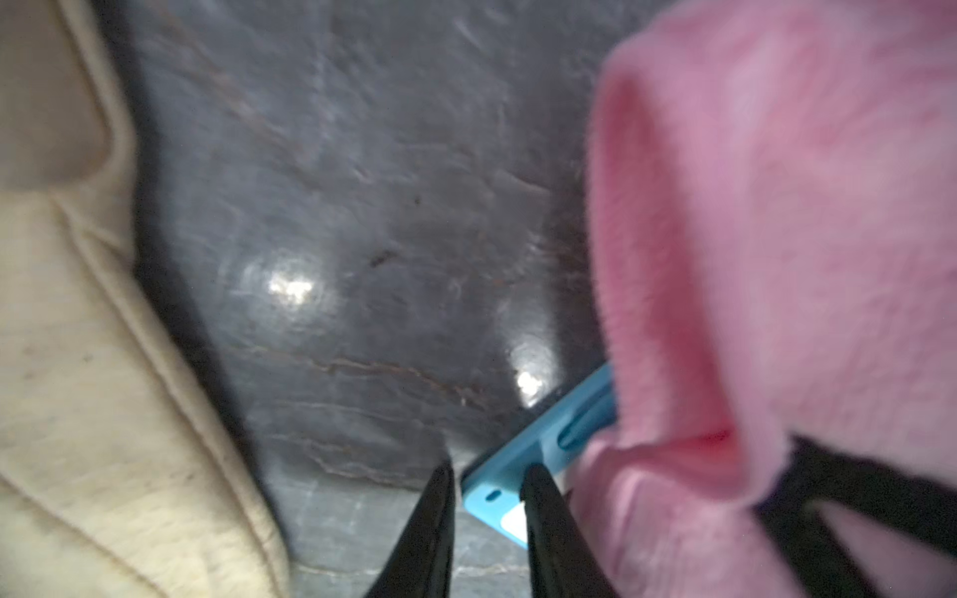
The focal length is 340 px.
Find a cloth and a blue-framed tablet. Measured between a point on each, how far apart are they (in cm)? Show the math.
Cloth: pixel (134, 512), depth ≈ 7.2 cm
Blue-framed tablet: pixel (550, 443), depth ≈ 8.9 cm
Offset across the image ≈ 9.3 cm
Depth offset = 8.9 − 7.2 = 1.7 cm
Total distance = √(offset across the image² + depth offset²) = √(9.3² + 1.7²) = 9.5 cm
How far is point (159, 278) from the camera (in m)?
0.063
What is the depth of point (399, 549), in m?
0.065
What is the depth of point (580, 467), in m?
0.089
